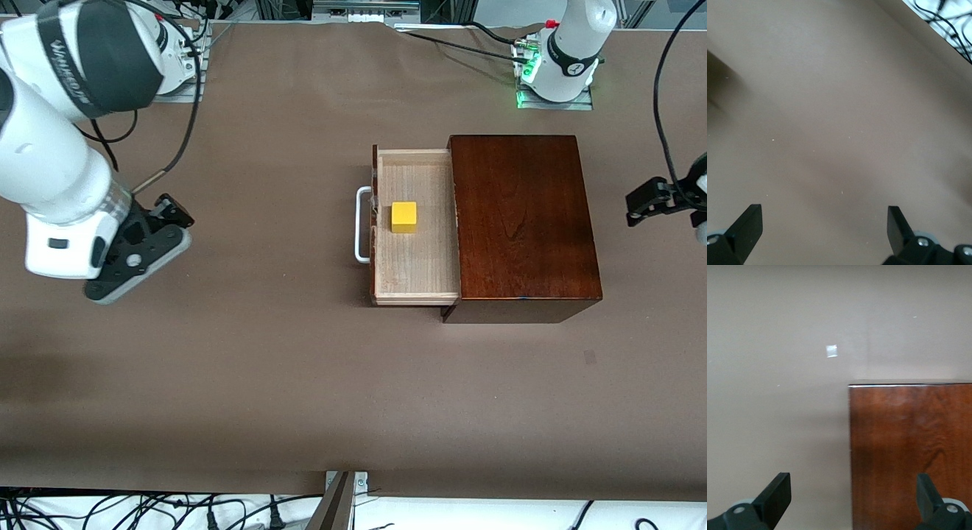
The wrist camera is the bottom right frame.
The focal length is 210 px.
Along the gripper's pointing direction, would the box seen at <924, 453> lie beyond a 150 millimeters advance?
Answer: Yes
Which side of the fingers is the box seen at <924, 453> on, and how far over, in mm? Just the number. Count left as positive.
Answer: -108
